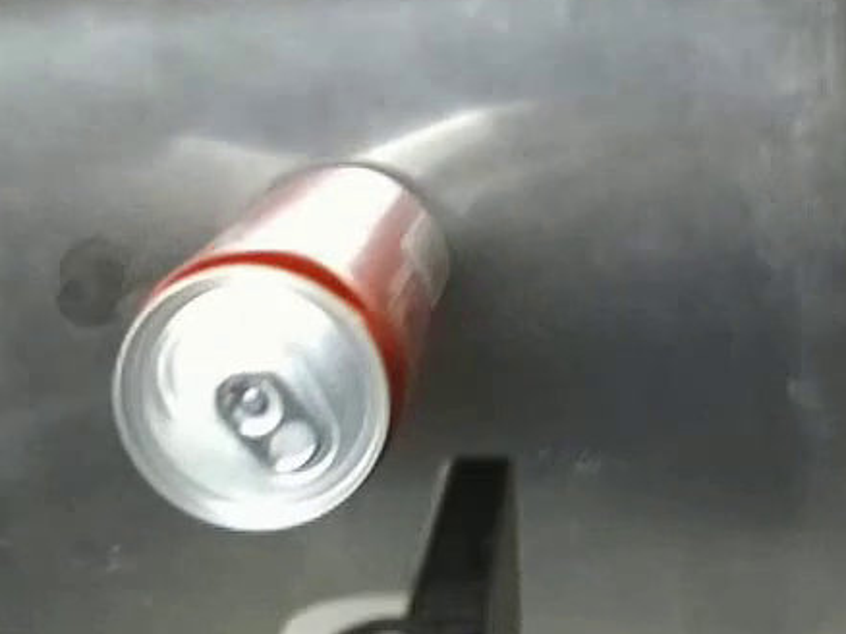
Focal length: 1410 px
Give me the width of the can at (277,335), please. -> About 2.0 in.
